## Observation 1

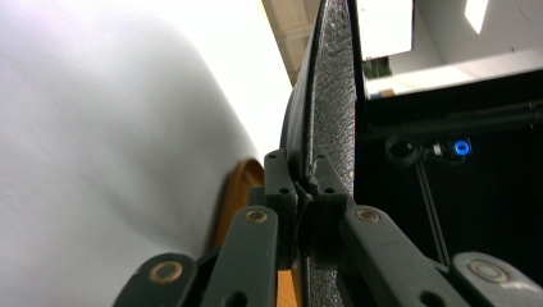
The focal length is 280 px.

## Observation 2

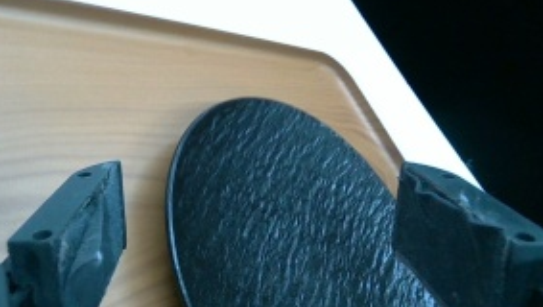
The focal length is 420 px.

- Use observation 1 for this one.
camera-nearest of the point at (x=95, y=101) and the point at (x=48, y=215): point at (x=48, y=215)
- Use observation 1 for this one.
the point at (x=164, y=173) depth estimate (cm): 14.9
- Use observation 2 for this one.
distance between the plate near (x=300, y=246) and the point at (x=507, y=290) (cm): 18.0
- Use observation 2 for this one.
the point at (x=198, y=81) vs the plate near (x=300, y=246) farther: point at (x=198, y=81)
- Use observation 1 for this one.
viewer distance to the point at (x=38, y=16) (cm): 9.8
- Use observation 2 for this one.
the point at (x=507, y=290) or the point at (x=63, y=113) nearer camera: point at (x=507, y=290)
